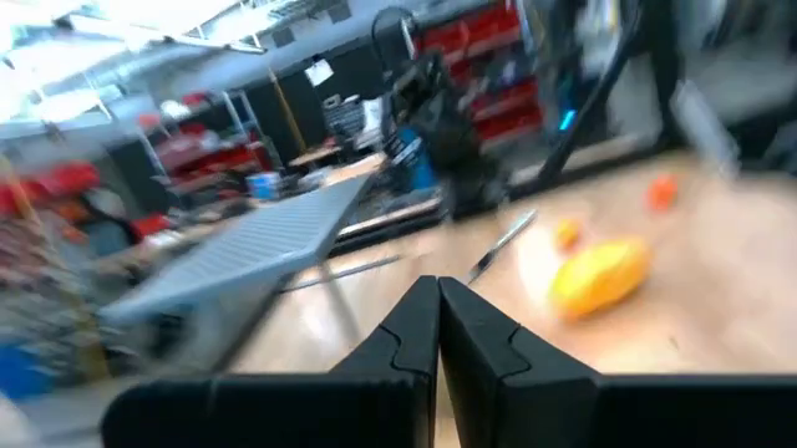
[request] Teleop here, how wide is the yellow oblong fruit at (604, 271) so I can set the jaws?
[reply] Approx. 2.2 in
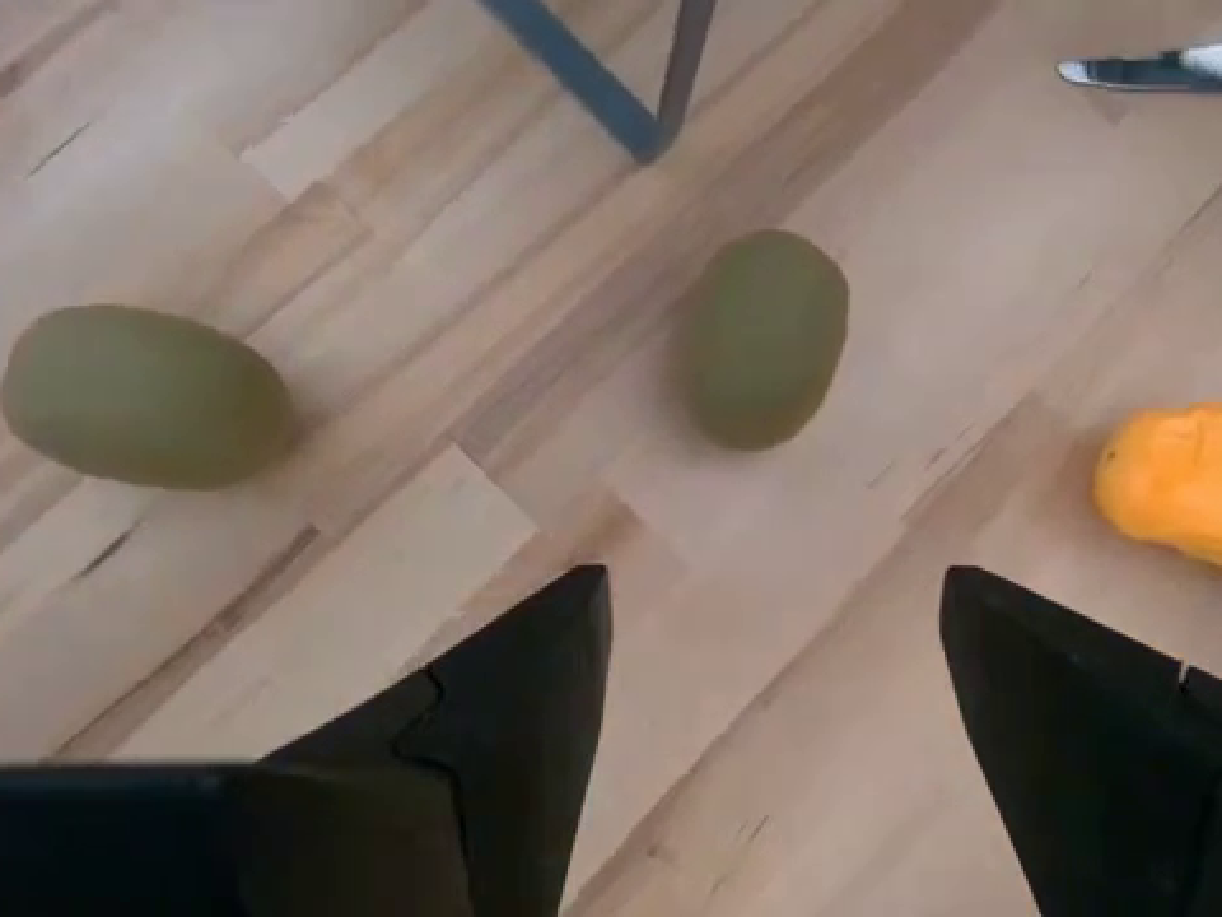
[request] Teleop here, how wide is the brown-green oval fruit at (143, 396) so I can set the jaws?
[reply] Approx. 1.9 in
